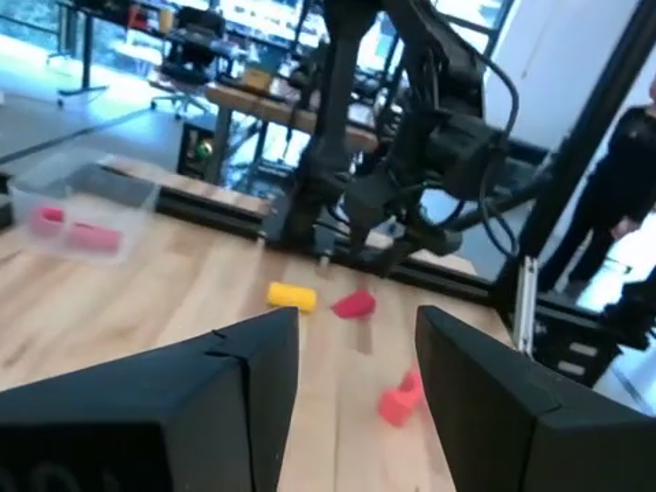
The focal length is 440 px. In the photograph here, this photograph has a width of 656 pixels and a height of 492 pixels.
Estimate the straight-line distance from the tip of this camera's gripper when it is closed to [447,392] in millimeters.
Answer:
30

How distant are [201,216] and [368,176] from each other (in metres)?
0.333

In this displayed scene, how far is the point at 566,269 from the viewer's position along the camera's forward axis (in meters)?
3.165

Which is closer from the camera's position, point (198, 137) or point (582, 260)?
point (198, 137)

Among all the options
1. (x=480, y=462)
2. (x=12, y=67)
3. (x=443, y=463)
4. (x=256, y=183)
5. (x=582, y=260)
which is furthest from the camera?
(x=12, y=67)

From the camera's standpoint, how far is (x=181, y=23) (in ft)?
11.770

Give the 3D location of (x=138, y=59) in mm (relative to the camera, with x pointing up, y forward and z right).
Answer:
(1809, 4236, -1835)

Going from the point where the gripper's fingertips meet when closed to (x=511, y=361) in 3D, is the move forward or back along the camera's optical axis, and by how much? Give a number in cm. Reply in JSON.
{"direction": "back", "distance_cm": 3.5}

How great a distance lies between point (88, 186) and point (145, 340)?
0.361 meters

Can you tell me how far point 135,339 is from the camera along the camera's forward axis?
450 mm

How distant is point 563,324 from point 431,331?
794mm

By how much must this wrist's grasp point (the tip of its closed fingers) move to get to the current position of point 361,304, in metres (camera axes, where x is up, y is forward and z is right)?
(-0.062, 0.519, 0.040)

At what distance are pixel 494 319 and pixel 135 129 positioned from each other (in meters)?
3.521

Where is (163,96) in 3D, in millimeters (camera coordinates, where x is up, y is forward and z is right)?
(1483, 4344, -1633)

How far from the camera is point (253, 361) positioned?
0.234ft

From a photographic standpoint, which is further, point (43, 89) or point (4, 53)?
point (4, 53)

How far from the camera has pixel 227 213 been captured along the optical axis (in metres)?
0.754

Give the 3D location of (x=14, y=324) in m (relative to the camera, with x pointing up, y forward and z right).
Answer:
(-0.076, 0.417, -0.304)

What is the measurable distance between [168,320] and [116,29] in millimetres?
4535

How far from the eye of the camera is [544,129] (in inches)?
178.21

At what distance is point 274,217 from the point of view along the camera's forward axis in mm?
754

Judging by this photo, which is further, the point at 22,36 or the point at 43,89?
the point at 22,36

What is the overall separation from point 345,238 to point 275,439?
710mm

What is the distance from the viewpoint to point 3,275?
0.472 m

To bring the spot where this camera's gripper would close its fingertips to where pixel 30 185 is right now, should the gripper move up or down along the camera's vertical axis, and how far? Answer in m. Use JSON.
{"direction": "up", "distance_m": 0.097}

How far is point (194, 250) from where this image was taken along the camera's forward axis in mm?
642

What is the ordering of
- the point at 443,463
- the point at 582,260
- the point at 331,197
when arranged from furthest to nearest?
the point at 582,260 > the point at 331,197 > the point at 443,463
